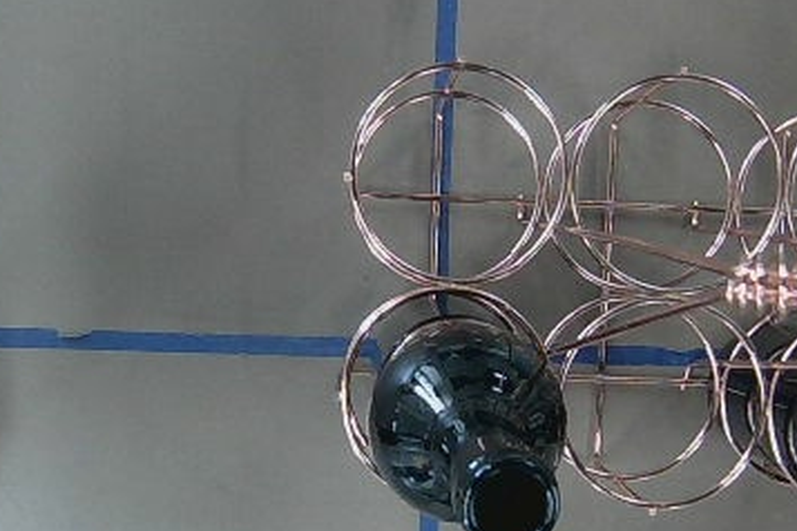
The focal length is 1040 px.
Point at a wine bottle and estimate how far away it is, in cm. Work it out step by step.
Position in the image: (467, 402)
Edge pixels: (368, 425), (562, 440)
Apparent size = √((562 − 368)² + (440 − 425)²) = 195 px
True size ≈ 6.9 cm
Depth = focal length × true size ÷ apparent size = 1040 × 6.9 ÷ 195 = 36.8 cm
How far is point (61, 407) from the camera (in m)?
0.524
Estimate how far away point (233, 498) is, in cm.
53.1
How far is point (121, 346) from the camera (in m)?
0.522
